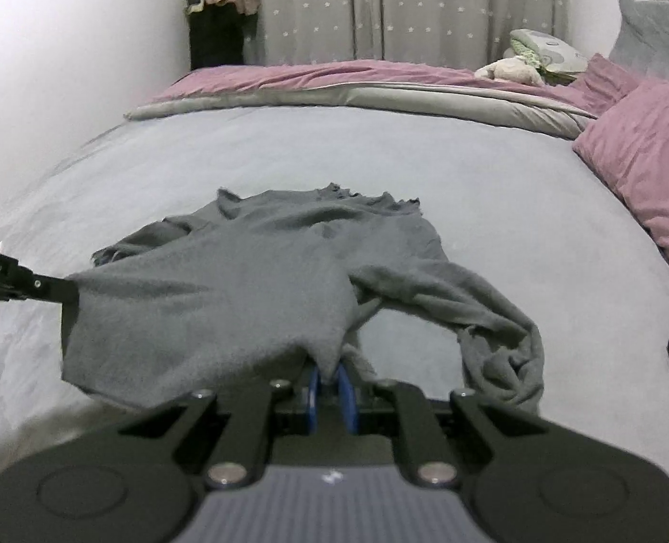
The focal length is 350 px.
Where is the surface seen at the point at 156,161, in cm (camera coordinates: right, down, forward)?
(-44.6, -28.1, 77.7)

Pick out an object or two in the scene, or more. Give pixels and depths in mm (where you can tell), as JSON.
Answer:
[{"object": "bed sheet", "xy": [276, 147], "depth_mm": 761}, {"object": "sweater", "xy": [239, 281]}, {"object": "soft toy", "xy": [509, 71], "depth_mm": 909}, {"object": "pink pillow", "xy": [648, 157]}]

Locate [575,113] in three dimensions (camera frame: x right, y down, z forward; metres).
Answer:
(0.717, -0.477, 0.789)

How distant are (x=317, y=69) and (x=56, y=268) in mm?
1021

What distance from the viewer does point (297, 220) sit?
442 millimetres

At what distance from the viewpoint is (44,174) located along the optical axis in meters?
0.90

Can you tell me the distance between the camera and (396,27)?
6.250 feet

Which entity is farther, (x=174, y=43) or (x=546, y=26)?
(x=174, y=43)

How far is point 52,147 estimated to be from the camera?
4.351 feet

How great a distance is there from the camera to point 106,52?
4.816 feet

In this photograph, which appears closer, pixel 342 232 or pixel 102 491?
pixel 102 491

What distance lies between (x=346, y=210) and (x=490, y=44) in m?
2.25

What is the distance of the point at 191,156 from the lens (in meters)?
0.77

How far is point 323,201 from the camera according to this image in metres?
0.49

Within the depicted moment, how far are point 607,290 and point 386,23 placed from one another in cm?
228.8

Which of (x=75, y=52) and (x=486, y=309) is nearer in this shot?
(x=486, y=309)

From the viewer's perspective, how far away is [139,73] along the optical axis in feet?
5.80

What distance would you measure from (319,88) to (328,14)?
149.0 cm
